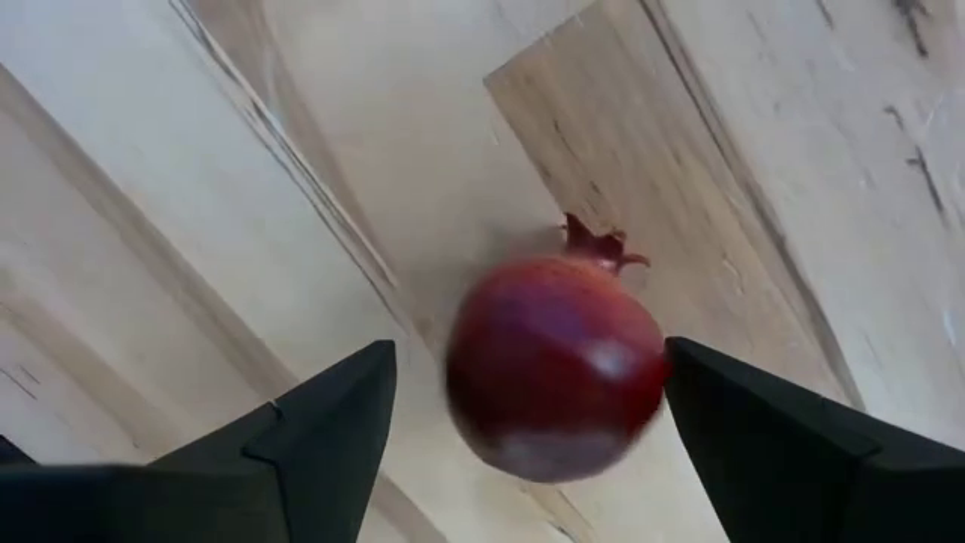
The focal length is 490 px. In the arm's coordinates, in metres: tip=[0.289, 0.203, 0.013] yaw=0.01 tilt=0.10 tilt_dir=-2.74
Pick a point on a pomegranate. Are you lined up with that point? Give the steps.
Pomegranate: at (558, 367)
Going straight down, the gripper lands at: (539, 355)
Gap right in the picture ≈ 0.003 m
Gap up in the picture ≈ 0.009 m, after correcting for the viewing angle (in raw pixels, the point is below the landing spot)
Picture right, in the arm's axes = (cos(yaw), sin(yaw)) = (cos(0.01), sin(0.01)) = (1.000, 0.010)
Picture up, in the arm's axes = (-sin(yaw), cos(yaw)) = (-0.010, 1.000)
Move = gap right × picture right + gap up × picture up = 0.003 × (1.000, 0.010) + 0.009 × (-0.010, 1.000) = (0.003, 0.009) m
Target = tip + move = (0.289, 0.203) + (0.003, 0.009) = (0.292, 0.212) m
Distance to move = √(0.003² + 0.009²) = 0.009 m
Lined up (within 0.02 m)? 0.009 < 0.02, so yes
